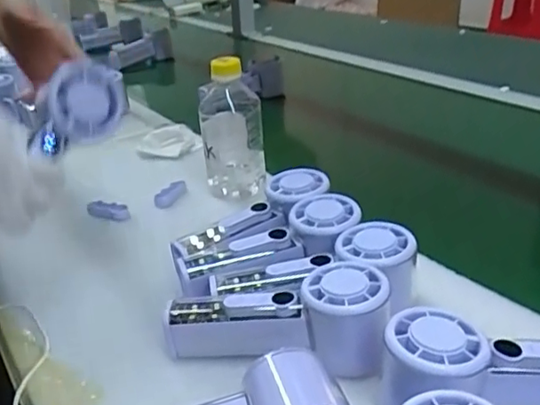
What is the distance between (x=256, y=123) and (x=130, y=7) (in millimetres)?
1769

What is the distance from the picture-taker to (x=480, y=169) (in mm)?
941

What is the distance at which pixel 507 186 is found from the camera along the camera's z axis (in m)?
0.968

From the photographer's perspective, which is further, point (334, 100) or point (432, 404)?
point (334, 100)

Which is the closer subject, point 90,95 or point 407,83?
point 90,95

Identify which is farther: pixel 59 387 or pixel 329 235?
pixel 329 235

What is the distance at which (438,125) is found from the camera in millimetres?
1122

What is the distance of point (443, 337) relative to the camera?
1.142 feet

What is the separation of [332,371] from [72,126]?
0.852 feet

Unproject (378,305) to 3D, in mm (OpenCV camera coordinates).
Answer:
(68, 65, 378)

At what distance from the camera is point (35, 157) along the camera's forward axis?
40.8cm

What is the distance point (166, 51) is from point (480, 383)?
3.633 feet

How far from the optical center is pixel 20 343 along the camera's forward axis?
43.9 cm

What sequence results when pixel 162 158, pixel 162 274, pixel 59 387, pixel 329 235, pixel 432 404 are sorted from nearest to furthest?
pixel 432 404 < pixel 59 387 < pixel 329 235 < pixel 162 274 < pixel 162 158

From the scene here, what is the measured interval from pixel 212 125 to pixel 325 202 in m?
0.196

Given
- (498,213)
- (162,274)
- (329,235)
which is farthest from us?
(498,213)

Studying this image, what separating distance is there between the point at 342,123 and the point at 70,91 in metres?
0.698

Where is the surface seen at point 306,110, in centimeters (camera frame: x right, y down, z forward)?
(6.3, -16.0, 104.1)

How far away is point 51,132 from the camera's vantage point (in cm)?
42.8

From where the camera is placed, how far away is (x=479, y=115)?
113.3cm

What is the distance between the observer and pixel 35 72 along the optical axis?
2.278ft

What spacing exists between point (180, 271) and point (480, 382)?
0.779ft

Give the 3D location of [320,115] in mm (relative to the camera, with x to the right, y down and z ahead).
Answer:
(88, -154, 1056)
